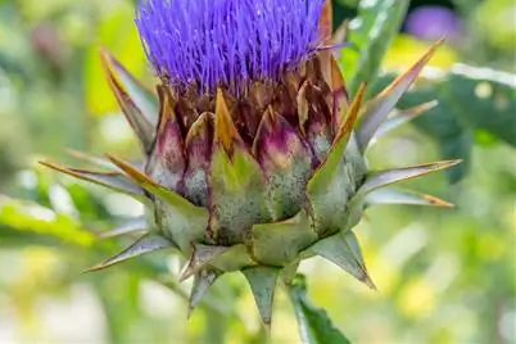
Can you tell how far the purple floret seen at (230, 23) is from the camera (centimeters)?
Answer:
The depth is 49.8 cm.
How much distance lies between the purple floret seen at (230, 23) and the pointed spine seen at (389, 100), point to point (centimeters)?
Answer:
Best guess: 5.4 cm.
